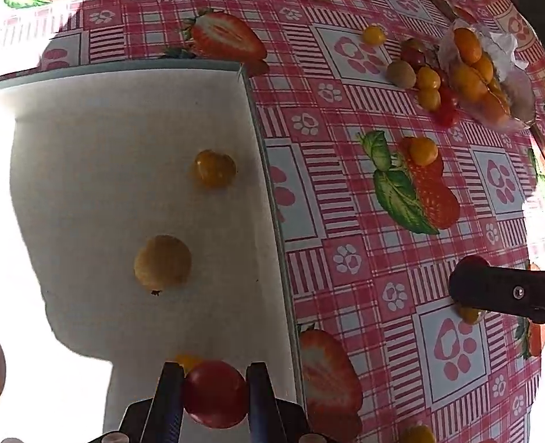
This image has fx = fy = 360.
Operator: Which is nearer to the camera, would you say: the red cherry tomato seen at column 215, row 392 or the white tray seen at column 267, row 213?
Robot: the red cherry tomato
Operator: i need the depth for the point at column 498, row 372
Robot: 23.2 cm
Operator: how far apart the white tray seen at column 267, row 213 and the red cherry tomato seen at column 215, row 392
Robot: 9.5 cm
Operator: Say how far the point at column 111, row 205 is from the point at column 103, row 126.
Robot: 5.2 cm
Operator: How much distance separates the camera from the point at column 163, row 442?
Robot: 7.2 cm
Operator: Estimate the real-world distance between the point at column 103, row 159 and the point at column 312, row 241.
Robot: 12.9 cm
